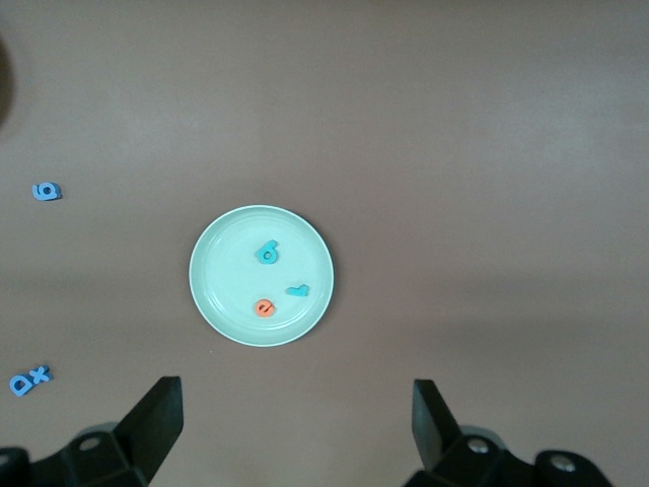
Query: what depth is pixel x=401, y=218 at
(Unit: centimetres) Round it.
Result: Around 55cm
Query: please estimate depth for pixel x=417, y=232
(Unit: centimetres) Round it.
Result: Around 55cm
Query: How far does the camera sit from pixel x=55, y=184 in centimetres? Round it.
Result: Around 55cm
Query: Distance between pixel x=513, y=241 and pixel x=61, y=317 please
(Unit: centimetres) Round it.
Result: Around 67cm
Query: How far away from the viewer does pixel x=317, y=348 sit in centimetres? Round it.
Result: Around 58cm
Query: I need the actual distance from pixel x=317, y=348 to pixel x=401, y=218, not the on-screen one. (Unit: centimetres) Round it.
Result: Around 22cm
